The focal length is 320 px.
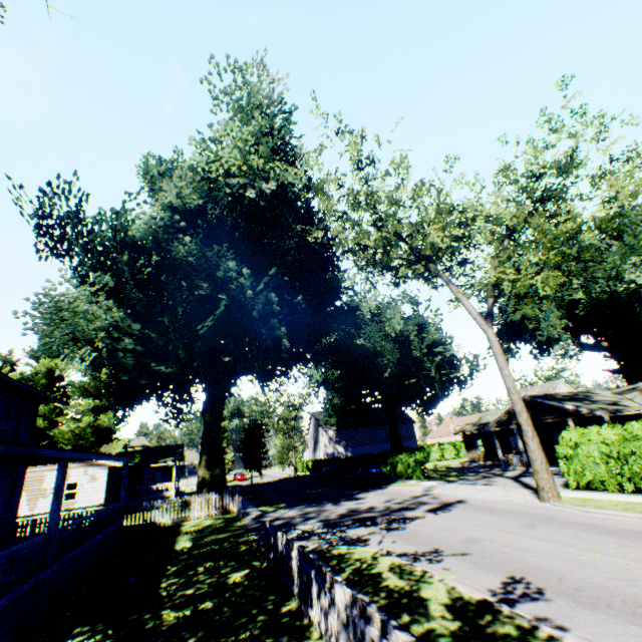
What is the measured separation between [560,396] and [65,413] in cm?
5930

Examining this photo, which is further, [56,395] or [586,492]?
[56,395]

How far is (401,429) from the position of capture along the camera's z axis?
6638cm

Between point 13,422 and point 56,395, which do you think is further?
point 56,395

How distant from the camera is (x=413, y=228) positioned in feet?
57.5

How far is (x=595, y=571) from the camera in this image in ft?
25.8

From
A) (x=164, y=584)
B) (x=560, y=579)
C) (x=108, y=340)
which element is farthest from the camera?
(x=108, y=340)

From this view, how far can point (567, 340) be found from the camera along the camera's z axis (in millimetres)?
33625

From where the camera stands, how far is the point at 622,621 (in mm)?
5859

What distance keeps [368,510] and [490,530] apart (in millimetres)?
8094

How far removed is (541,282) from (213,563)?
794 inches

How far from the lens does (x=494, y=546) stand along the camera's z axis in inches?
410

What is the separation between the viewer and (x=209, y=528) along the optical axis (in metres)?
19.2

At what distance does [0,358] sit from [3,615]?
39335mm

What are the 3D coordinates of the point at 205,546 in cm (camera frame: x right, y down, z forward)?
(-543, 1056, 1505)

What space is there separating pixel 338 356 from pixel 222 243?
23992 millimetres

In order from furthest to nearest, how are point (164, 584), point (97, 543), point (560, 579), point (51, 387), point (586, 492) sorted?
point (51, 387), point (586, 492), point (97, 543), point (164, 584), point (560, 579)

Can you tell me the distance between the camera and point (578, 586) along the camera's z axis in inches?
286

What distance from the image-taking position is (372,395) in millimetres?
51469

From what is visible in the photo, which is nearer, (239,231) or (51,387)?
(239,231)

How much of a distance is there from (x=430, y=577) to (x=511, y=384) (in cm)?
1195

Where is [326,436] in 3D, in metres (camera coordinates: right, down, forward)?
(1.05, 22.01, 60.97)

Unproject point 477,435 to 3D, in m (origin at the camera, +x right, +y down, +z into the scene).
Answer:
(18.84, 13.79, 38.53)
